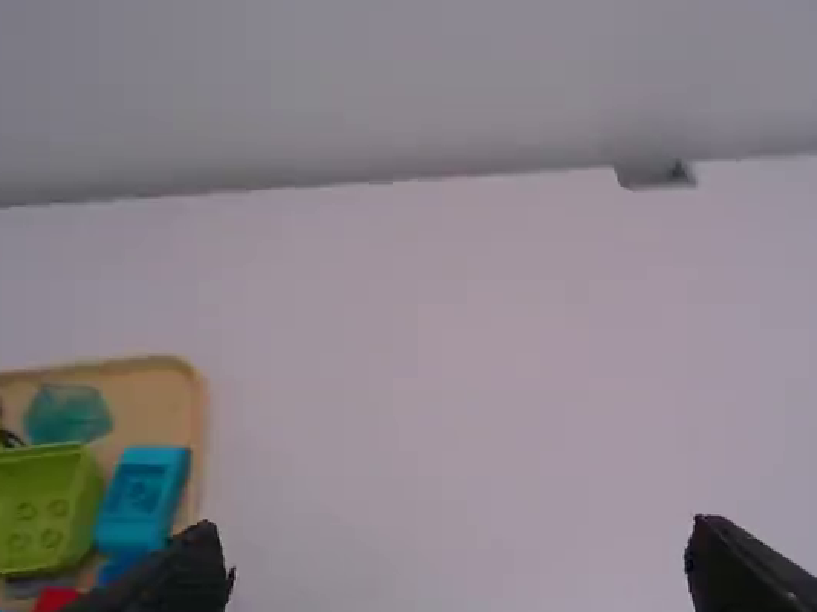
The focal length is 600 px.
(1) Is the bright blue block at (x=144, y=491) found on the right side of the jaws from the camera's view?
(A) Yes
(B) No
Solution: B
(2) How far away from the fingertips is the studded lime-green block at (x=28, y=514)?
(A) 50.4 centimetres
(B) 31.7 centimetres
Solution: B
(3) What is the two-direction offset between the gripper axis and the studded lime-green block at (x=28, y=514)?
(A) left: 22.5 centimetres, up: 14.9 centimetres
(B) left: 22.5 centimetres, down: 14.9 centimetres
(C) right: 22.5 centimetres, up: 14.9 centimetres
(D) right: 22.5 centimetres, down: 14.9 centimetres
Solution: B
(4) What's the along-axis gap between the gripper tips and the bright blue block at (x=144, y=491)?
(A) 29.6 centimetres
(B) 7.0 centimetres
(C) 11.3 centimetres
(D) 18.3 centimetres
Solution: D
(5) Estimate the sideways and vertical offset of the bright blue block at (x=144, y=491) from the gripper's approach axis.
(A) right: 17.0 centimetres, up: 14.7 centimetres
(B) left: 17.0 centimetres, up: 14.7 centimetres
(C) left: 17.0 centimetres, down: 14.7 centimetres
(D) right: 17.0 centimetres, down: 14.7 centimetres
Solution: C
